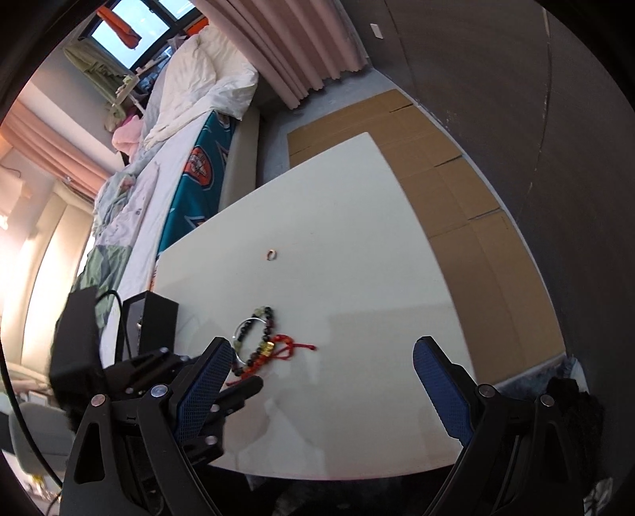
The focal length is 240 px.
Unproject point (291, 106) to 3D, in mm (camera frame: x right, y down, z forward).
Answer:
(-172, -984, 1203)

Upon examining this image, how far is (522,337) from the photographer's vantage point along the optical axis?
0.438 meters

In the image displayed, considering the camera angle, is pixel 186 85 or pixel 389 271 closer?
pixel 389 271

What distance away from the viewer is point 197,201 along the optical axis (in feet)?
1.908

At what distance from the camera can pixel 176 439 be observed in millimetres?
49

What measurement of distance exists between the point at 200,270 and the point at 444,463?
36.9cm

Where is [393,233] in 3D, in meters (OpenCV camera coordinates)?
(0.066, -0.036, 0.212)

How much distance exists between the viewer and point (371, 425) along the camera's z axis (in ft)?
0.516

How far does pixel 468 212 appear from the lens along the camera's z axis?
0.625m

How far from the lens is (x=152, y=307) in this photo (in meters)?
0.280

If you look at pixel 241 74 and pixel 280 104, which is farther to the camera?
pixel 280 104

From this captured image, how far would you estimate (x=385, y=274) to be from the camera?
0.202m

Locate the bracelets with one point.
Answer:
(262, 345)

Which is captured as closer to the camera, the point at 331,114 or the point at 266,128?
the point at 331,114

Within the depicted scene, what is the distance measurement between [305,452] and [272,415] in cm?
4.8

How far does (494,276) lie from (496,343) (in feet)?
0.580

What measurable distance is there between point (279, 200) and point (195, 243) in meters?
0.172

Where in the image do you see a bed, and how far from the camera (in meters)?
[179,131], 0.912 meters

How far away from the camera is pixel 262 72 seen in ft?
3.161
